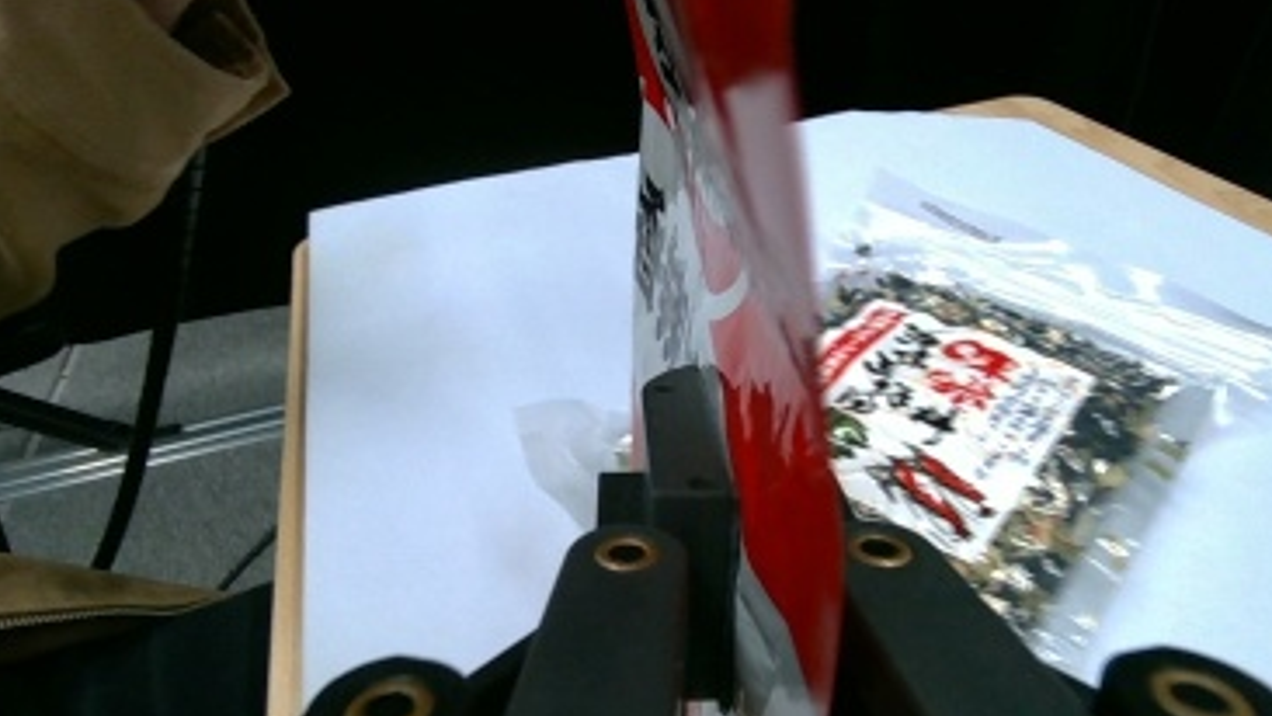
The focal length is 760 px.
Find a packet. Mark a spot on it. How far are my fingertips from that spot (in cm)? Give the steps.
Where the fingertips would meet: at (701, 434), depth ≈ 11.2 cm
Packet: at (1033, 373), depth ≈ 30.7 cm
Forward = object depth - fingertip depth = 30.7 - 11.2 = 19.5 cm
Right of the fingertips ≈ 15.2 cm
Down from the fingertips ≈ -1.0 cm
Distance = √(forward² + right² + down²) = √(19.5² + 15.2² + (-1.0)²) = 24.7 cm
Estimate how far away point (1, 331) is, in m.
0.338
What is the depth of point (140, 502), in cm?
121.4
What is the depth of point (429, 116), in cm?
108.5
